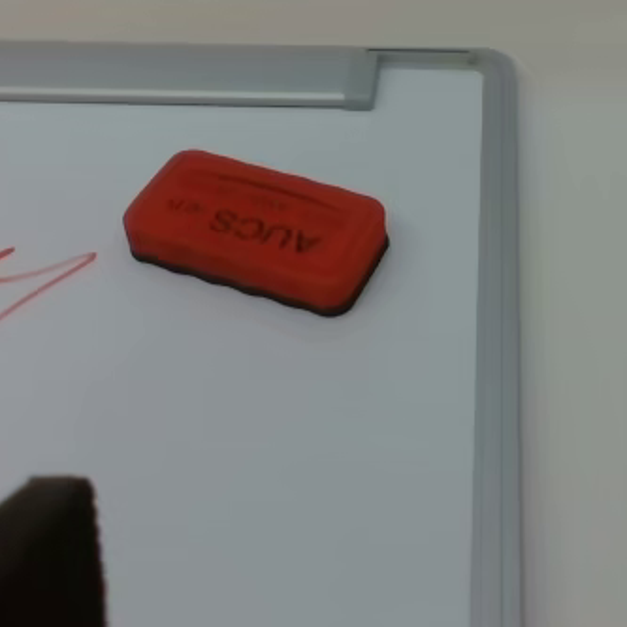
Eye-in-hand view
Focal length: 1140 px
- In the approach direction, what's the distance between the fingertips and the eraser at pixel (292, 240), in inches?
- 12.7 inches
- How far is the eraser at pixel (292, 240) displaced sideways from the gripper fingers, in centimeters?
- Left by 4.9 centimeters
